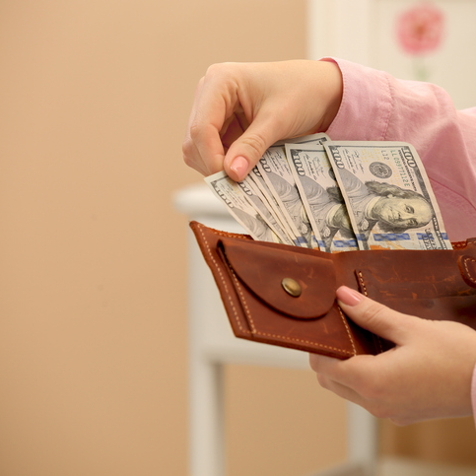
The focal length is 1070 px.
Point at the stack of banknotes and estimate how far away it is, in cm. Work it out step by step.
Location: (337, 197)
Edge pixels: (209, 185), (438, 207)
Size in pixels = sqrt((438 - 209)^2 + (207 - 185)^2) = 230 px
Real size: about 15.3 cm
Depth = focal length * real size / size in pixels = 1070 * 15.3 / 230 = 71.2 cm
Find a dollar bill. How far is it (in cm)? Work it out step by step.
Location: (387, 195)
Edge pixels: (343, 142), (431, 248)
Size in pixels = sqrt((431 - 343)^2 + (248 - 142)^2) = 138 px
Real size: about 9.4 cm
Depth = focal length * real size / size in pixels = 1070 * 9.4 / 138 = 72.9 cm
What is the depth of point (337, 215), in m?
0.706
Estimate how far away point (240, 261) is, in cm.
61.0
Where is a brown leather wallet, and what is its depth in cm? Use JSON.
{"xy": [385, 278], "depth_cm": 66.7}
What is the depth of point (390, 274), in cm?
67.0
